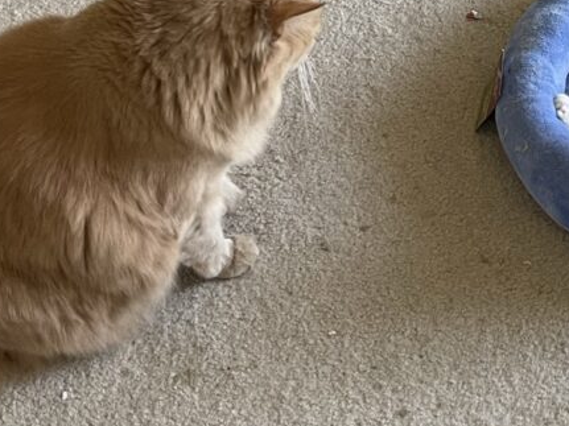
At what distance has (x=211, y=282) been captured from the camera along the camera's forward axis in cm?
155

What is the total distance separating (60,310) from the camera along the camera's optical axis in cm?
137

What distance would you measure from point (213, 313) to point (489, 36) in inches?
23.1

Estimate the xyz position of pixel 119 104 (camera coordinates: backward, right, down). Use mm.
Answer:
(-1224, -168, -112)

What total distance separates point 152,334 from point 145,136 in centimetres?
36

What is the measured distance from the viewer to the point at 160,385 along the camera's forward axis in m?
1.49

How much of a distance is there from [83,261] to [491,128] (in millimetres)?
624

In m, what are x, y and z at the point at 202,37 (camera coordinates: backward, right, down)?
(-1.20, -0.08, -0.18)

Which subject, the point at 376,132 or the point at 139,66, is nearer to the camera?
the point at 139,66

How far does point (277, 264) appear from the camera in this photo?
5.12 feet

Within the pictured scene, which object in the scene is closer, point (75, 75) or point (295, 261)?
point (75, 75)

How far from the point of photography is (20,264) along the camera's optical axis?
1.31 meters

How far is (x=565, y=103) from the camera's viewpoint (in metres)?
1.51

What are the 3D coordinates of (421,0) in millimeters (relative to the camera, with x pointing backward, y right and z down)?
(-1764, 209, -325)

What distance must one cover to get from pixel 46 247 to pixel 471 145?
0.62 metres

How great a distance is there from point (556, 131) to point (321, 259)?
35 cm

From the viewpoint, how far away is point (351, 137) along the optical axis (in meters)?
1.65

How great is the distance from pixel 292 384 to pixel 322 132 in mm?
381

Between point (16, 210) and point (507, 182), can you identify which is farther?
point (507, 182)

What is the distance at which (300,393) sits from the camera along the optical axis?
4.79 feet

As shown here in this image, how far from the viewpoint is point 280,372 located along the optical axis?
1477 millimetres
